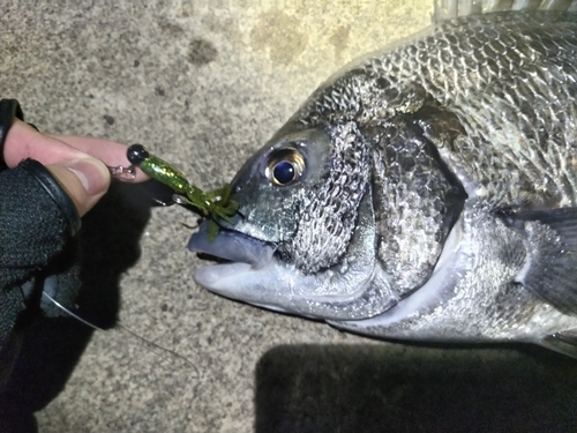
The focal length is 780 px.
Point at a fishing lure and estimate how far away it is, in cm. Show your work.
Pixel: (184, 187)
Edges: (127, 151), (231, 216)
Apparent size = sqrt((231 - 127)^2 + (216 - 151)^2) = 123 px
Actual size: about 5.0 cm
Depth = focal length * actual size / apparent size = 780 * 5.0 / 123 = 31.7 cm
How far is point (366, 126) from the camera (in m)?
0.317
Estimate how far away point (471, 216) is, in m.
0.312
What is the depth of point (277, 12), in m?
0.380
